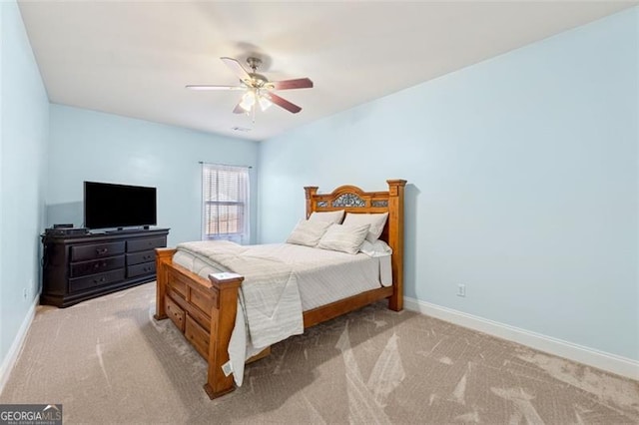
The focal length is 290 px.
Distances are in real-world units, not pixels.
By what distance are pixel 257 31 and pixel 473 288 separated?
307cm

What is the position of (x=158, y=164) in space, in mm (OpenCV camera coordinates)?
(-2760, -829, 4918)

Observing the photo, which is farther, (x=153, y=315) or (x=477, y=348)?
(x=153, y=315)

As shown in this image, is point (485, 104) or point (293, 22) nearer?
point (293, 22)

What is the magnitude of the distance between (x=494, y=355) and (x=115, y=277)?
14.6 feet

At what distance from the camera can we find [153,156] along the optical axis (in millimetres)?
4855

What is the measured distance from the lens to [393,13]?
7.00 ft

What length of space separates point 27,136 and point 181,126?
2.58 metres

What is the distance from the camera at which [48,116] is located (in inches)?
152

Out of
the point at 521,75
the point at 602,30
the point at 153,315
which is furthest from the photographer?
the point at 153,315

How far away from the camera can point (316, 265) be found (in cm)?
247

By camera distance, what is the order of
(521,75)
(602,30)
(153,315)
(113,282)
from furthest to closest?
1. (113,282)
2. (153,315)
3. (521,75)
4. (602,30)

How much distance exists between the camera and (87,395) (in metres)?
1.76

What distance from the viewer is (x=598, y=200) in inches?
86.4

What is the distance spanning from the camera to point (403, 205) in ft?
11.1

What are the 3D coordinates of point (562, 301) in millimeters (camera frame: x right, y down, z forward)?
(1991, 732, 2354)

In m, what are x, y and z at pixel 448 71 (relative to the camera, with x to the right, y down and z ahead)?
(1.36, -1.48, 3.02)

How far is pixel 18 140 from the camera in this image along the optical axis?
2258 mm

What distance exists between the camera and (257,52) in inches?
104

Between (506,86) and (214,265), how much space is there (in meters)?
3.07

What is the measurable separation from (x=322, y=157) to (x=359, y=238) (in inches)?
75.6

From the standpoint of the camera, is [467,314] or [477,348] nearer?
[477,348]

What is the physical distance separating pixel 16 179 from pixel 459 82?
4.03 m
